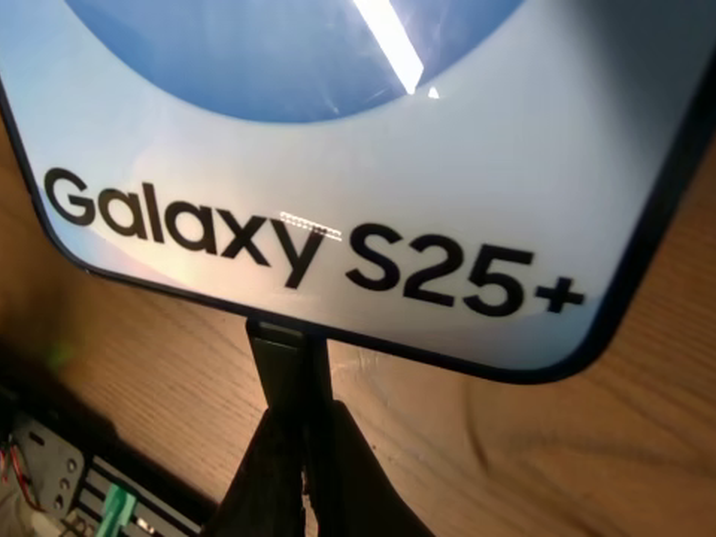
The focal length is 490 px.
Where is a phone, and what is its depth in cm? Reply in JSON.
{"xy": [381, 172], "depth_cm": 5.2}
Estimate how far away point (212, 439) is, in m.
0.35
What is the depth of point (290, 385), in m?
0.08
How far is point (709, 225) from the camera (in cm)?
23.4
